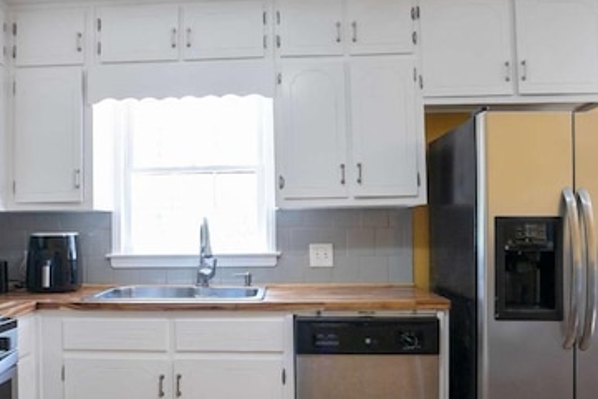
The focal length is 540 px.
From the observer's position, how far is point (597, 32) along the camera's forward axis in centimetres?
280

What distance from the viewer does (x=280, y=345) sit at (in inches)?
91.3

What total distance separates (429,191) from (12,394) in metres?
2.12

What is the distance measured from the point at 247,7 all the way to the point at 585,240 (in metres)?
1.80

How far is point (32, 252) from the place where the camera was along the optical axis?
2609mm

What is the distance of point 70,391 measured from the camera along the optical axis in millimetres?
2252

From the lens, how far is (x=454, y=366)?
244 centimetres

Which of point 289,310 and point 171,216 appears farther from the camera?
point 171,216

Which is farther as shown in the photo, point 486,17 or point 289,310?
point 486,17

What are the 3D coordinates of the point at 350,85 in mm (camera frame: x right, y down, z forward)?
(235, -546, 2719)

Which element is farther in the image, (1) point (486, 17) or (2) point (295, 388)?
(1) point (486, 17)

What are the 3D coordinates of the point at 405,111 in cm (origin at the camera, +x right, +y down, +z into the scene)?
(49, -41, 273)

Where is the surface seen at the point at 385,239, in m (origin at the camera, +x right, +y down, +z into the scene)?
(0.45, 0.22, 2.98)

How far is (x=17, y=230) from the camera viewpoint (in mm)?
2905

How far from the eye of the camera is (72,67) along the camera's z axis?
2.67 metres

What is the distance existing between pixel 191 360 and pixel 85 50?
63.9 inches

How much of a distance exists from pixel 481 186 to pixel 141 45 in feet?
5.62

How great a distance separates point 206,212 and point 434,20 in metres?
1.51

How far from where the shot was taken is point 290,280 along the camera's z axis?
2.94 metres

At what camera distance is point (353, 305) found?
90.6 inches

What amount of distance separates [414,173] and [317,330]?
0.91 meters
